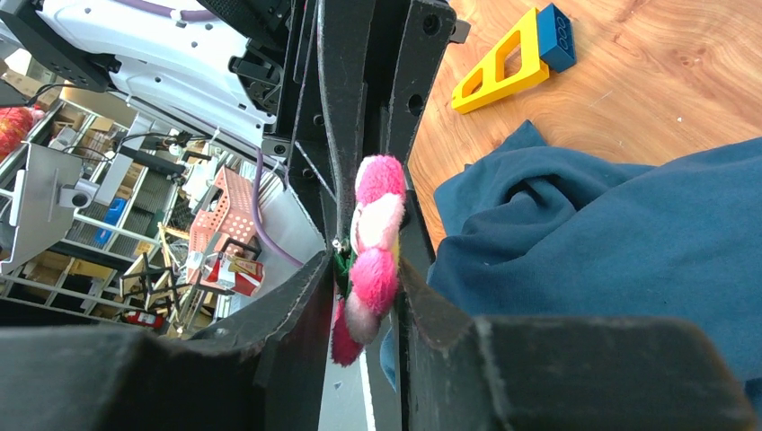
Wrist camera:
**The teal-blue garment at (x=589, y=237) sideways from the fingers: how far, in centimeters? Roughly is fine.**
10 cm right.

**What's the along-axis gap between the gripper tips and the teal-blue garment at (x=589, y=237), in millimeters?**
19 mm.

